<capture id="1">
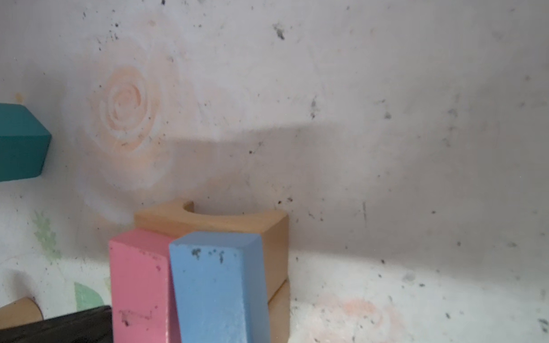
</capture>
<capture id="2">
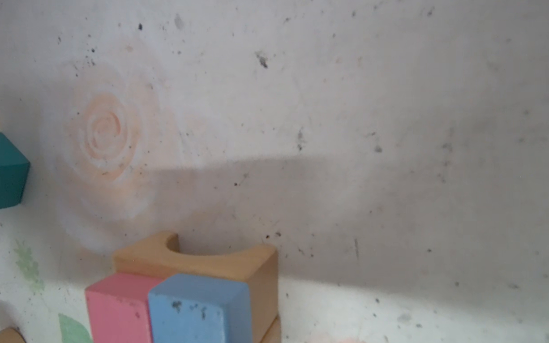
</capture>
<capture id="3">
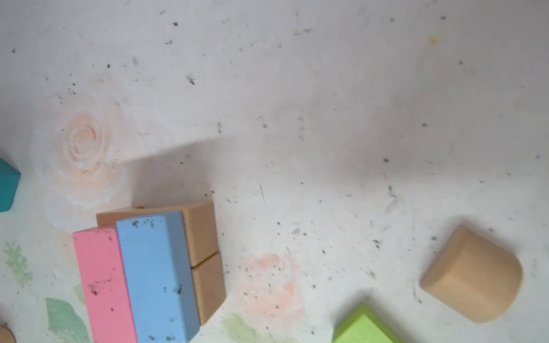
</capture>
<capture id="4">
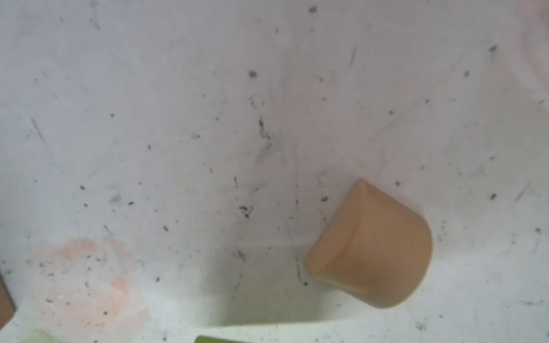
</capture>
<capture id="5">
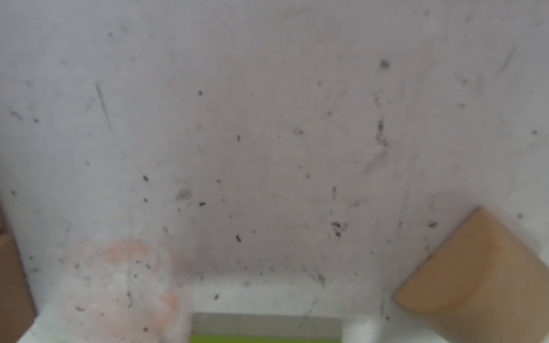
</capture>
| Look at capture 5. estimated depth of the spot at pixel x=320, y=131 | 8 cm |
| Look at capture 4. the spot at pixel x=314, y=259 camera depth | 10 cm |
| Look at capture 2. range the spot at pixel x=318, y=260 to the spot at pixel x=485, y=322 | 6 cm |
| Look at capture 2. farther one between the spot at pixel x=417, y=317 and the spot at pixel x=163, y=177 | the spot at pixel x=163, y=177 |
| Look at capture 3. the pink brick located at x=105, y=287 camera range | 15 cm |
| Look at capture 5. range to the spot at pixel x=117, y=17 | 7 cm |
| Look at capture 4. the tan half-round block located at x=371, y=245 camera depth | 9 cm |
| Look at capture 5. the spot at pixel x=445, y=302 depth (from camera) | 8 cm |
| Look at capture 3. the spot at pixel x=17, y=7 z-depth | 21 cm |
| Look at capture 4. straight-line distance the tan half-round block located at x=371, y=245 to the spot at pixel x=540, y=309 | 9 cm |
